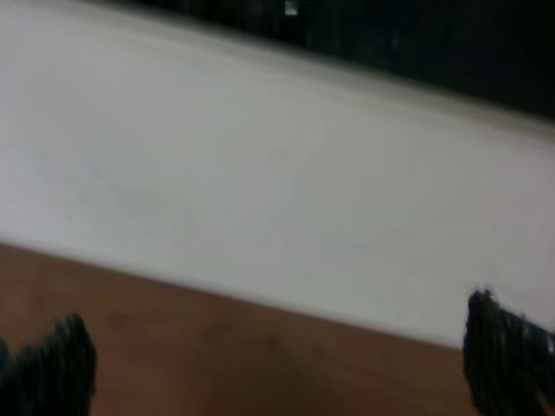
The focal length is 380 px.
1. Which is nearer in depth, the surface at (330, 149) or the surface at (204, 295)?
The surface at (330, 149)
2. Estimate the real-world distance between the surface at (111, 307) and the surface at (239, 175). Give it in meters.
0.262 m
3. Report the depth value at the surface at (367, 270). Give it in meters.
0.601 m
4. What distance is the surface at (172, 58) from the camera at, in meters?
0.465 m
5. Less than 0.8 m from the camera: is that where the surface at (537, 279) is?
Yep
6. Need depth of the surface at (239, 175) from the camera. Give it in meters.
0.531 m
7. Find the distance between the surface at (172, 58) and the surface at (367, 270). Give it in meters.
0.420 m
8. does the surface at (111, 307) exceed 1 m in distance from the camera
Nope
